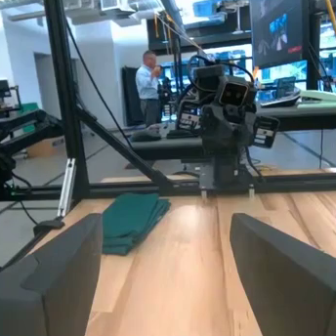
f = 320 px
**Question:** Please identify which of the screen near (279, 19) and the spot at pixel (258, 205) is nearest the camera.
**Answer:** The spot at pixel (258, 205)

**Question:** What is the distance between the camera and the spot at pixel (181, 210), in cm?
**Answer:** ~68.0 centimeters

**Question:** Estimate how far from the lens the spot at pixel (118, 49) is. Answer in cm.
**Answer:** ~502.5 centimeters

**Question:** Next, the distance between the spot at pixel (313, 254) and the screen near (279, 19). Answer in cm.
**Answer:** ~136.7 centimeters

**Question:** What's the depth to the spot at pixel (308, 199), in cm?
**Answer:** ~68.8 centimeters

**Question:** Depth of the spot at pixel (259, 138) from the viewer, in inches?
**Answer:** ~23.9 inches

